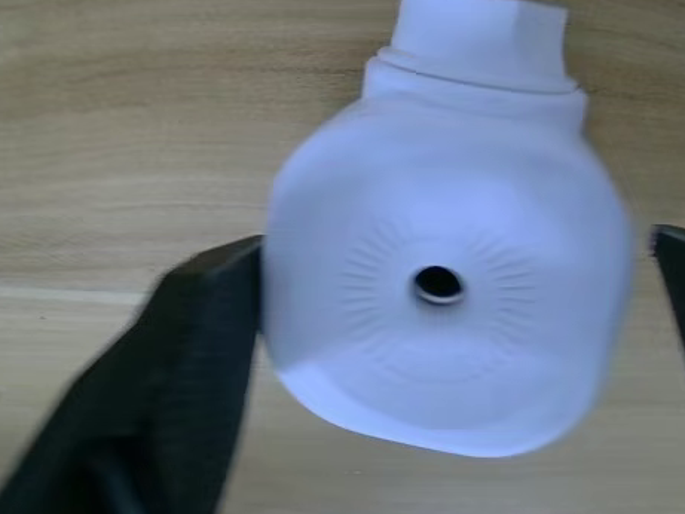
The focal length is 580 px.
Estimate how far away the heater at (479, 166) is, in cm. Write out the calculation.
Actual span: about 4.6 cm
Endpoints: (305, 142), (612, 186)
Span in pixels = sqrt((612 - 305)^2 + (186 - 142)^2) = 310 px
Depth = focal length * actual span / span in pixels = 580 * 4.6 / 310 = 8.6 cm
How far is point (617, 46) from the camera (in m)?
0.11
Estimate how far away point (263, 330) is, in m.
0.10
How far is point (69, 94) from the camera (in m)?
0.12
